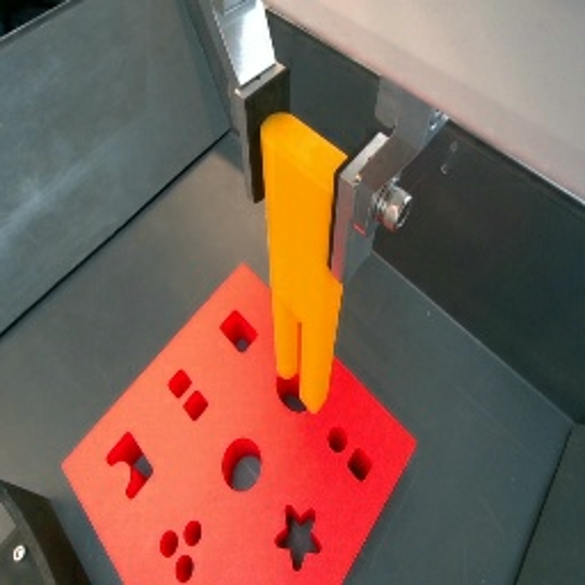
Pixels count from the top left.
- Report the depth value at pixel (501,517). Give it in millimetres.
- 341 millimetres
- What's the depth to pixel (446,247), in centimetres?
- 39.0 centimetres
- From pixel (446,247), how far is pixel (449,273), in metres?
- 0.026 metres
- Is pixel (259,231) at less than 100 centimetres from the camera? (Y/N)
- Y
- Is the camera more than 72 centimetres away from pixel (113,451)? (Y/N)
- N
